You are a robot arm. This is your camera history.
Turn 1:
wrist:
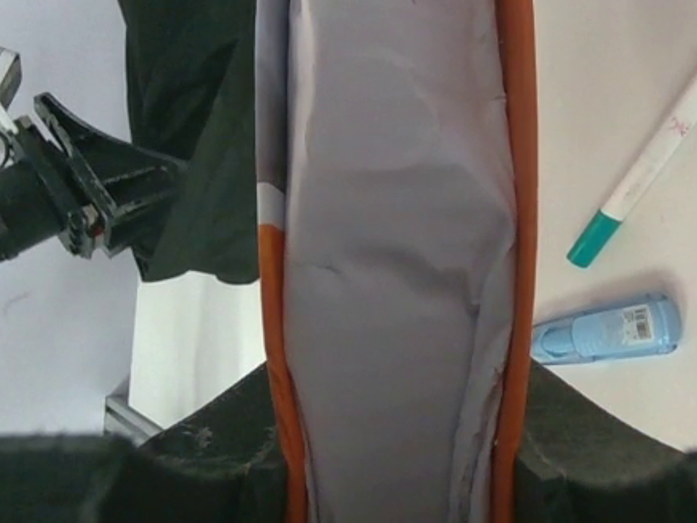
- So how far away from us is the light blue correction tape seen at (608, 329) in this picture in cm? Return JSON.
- {"value_cm": 30.7}
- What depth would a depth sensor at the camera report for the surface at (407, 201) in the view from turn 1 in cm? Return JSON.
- {"value_cm": 7.6}
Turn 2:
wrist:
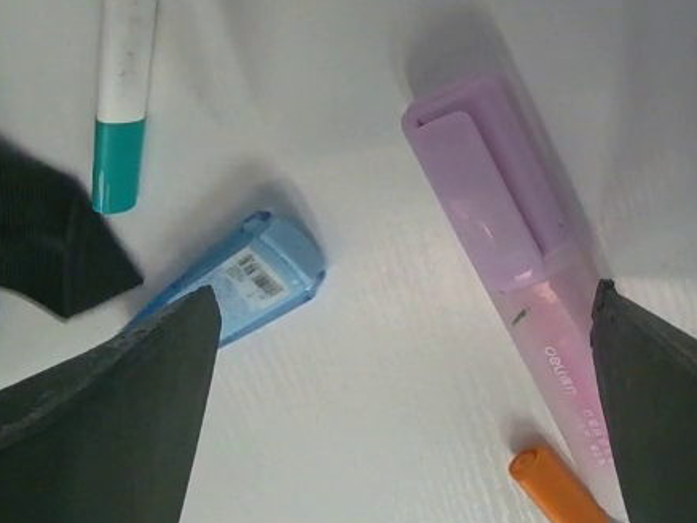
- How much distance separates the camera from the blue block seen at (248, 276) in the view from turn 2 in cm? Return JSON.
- {"value_cm": 18.4}
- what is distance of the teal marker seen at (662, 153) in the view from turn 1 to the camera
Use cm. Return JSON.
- {"value_cm": 29.3}
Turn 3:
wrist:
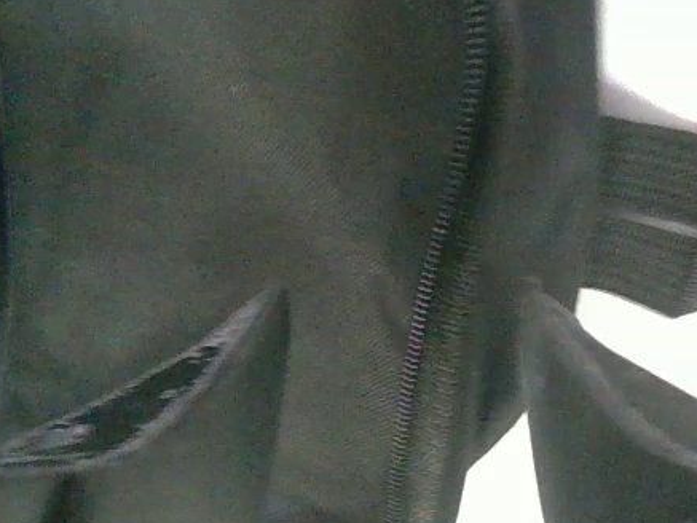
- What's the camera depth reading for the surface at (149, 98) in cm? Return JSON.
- {"value_cm": 21.5}
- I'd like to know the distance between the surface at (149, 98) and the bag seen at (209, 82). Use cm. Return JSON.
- {"value_cm": 2.4}
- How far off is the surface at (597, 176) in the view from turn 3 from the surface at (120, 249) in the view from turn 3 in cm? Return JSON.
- {"value_cm": 15.6}
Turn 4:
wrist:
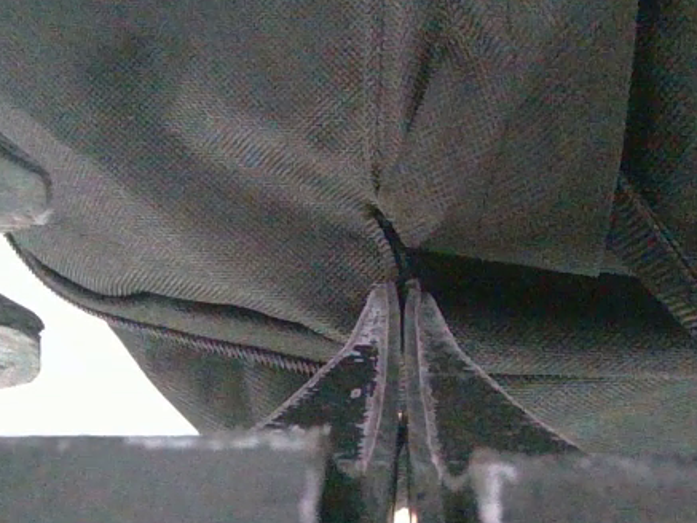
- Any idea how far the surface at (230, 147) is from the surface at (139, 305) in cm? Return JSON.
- {"value_cm": 6.1}
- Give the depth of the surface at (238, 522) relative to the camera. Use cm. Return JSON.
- {"value_cm": 3.3}
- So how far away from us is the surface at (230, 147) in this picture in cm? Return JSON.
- {"value_cm": 16.1}
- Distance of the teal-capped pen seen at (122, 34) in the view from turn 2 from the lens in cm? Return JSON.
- {"value_cm": 17.3}
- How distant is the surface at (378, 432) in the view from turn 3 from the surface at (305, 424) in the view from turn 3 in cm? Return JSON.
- {"value_cm": 2.3}
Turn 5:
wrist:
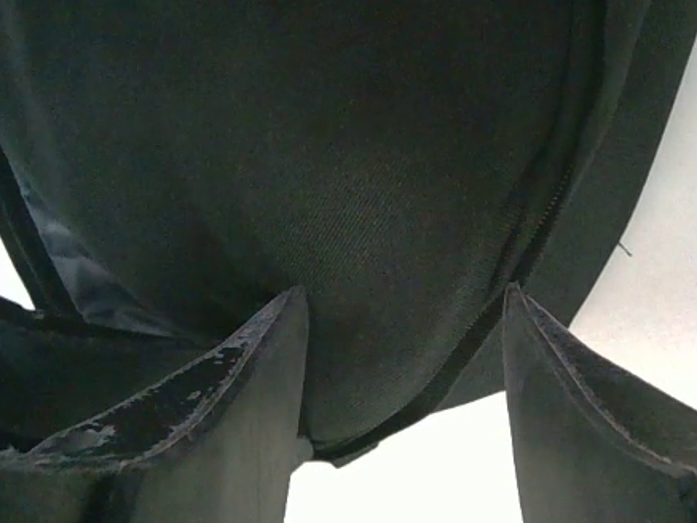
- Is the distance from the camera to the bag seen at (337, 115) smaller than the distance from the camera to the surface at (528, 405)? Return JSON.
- {"value": false}
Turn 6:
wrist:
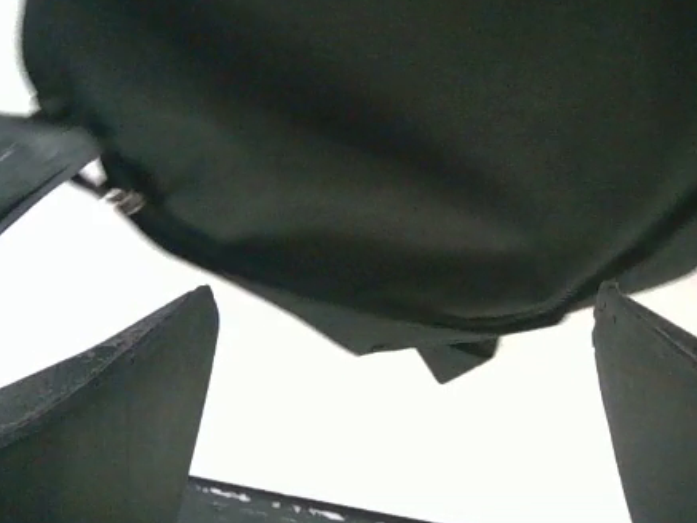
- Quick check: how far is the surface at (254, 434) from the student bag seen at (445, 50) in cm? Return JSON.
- {"value_cm": 29.3}
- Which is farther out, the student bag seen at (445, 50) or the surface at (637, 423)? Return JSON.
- {"value": "student bag seen at (445, 50)"}
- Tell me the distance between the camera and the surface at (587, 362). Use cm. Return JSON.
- {"value_cm": 27.9}
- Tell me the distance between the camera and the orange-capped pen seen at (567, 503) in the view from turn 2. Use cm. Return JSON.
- {"value_cm": 18.8}
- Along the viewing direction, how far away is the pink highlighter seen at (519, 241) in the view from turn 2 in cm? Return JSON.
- {"value_cm": 14.9}
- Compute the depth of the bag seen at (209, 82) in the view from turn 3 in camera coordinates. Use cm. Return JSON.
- {"value_cm": 20.4}
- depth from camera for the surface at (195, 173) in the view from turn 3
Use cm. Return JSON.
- {"value_cm": 21.6}
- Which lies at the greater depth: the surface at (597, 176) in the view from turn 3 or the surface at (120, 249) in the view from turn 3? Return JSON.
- {"value": "surface at (120, 249) in the view from turn 3"}
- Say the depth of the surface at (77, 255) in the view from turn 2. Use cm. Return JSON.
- {"value_cm": 22.7}
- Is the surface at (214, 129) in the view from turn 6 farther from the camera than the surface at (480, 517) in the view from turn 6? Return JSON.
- {"value": false}
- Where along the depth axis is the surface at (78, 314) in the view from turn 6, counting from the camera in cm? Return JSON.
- {"value_cm": 53.9}
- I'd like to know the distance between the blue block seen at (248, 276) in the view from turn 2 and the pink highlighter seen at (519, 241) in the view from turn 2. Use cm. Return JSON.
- {"value_cm": 7.3}
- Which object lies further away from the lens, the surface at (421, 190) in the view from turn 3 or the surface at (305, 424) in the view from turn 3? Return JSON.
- {"value": "surface at (305, 424) in the view from turn 3"}
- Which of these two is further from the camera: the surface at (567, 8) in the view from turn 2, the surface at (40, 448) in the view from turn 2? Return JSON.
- {"value": "surface at (567, 8) in the view from turn 2"}
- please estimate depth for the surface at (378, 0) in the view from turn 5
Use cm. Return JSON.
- {"value_cm": 18.3}
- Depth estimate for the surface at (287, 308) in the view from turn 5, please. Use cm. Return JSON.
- {"value_cm": 13.2}
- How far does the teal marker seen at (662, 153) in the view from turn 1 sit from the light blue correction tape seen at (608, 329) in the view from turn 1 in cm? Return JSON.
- {"value_cm": 8.3}
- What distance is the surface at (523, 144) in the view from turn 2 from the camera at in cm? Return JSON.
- {"value_cm": 14.7}
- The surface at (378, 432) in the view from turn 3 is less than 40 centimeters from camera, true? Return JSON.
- {"value": true}
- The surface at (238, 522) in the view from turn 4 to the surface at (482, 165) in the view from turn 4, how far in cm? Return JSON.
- {"value_cm": 10.0}
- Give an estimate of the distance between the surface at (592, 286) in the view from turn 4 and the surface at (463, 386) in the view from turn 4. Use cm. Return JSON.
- {"value_cm": 6.5}
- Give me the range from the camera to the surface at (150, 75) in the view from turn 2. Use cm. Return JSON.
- {"value_cm": 18.1}
